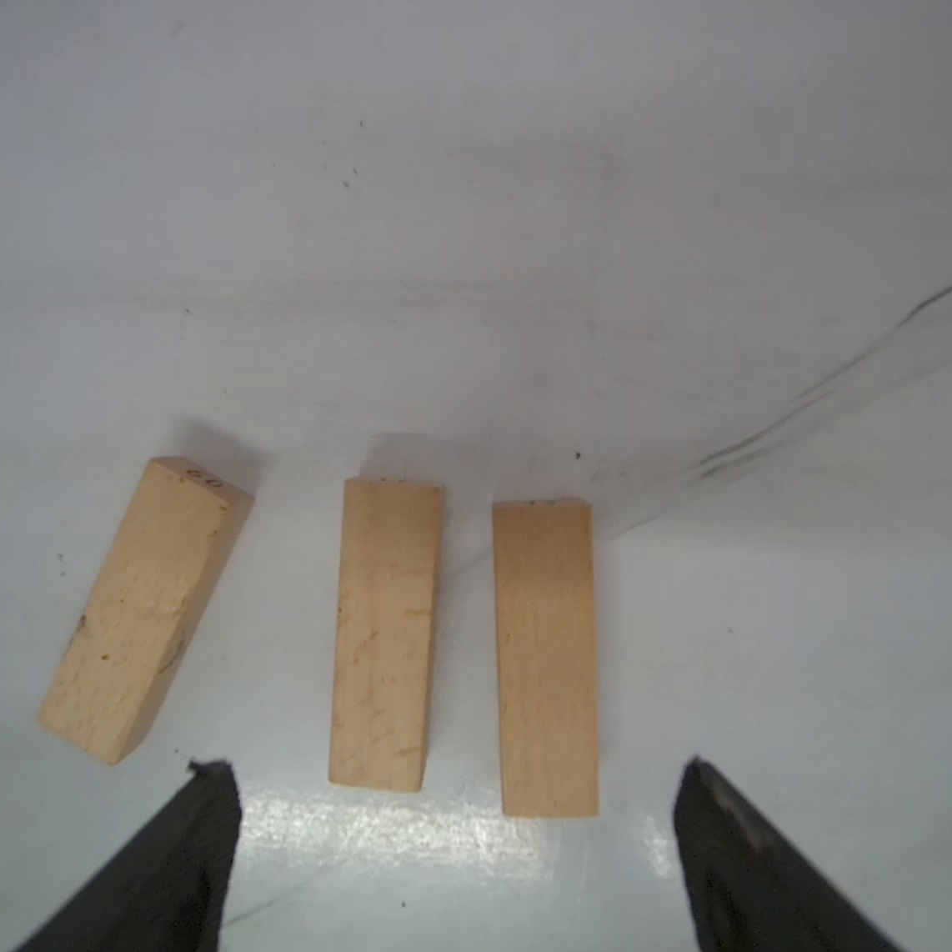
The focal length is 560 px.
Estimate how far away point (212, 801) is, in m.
0.09
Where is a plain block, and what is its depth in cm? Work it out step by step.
Pixel: (543, 529)
Edge pixels: (498, 661), (595, 657)
Span in the image = √((595 − 498)² + (661 − 657)²) = 97 px
True span ≈ 2.4 cm
Depth = focal length × true span ÷ span in the image = 560 × 2.4 ÷ 97 = 13.9 cm
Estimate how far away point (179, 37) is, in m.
0.15
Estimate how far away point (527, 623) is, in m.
0.14
